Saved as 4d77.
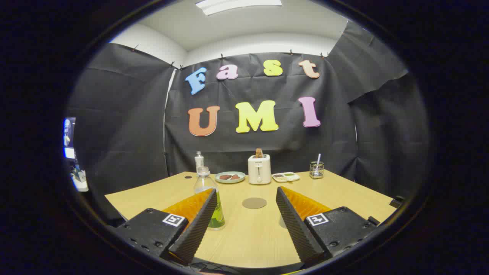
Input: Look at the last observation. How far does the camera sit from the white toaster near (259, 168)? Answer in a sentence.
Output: It's 63.8 cm away.
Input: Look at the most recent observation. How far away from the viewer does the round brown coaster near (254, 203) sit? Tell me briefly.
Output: Roughly 41.2 cm.
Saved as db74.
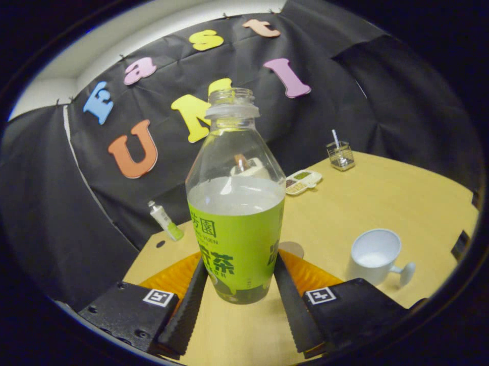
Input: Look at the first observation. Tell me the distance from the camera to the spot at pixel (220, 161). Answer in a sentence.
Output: I'd say 96.7 cm.
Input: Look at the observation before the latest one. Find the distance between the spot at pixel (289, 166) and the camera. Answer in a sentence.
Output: The depth is 91.0 cm.
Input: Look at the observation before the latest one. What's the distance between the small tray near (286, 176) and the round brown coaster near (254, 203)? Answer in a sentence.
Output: They're about 33.8 cm apart.
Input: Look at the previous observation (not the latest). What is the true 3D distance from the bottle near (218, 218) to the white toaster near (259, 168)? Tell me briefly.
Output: ~42.9 cm
